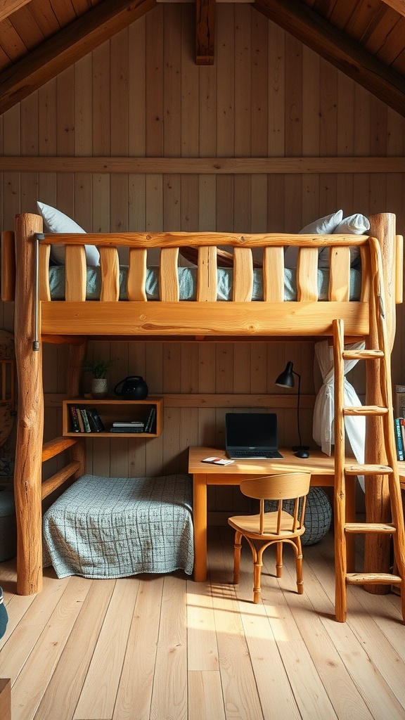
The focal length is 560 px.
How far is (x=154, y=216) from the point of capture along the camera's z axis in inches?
157

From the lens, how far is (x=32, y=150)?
3996 mm

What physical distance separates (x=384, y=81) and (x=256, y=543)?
123 inches

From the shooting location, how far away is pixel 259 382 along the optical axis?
3.99 metres

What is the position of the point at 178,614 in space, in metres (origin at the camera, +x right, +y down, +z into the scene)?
(-0.11, 1.19, 2.60)

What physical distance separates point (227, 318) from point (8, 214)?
2.10 metres

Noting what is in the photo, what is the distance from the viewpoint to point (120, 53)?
13.1 ft

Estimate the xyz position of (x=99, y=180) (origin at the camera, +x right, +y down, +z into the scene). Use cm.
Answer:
(-74, -129, 400)

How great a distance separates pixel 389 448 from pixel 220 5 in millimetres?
3332

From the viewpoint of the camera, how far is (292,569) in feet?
10.4

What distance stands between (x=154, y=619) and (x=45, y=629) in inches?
18.9

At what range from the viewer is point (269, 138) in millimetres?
4004

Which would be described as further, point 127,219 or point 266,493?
point 127,219

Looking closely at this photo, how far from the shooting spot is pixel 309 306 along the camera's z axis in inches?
110

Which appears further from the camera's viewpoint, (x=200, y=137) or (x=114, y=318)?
(x=200, y=137)

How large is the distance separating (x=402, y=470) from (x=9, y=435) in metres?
2.62

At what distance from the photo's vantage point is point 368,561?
2.87 m

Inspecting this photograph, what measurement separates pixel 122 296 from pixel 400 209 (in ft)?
7.38

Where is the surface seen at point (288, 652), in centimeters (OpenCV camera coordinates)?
(35, 118, 225)

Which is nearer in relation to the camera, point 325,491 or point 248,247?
point 248,247

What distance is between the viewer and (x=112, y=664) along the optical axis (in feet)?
7.09
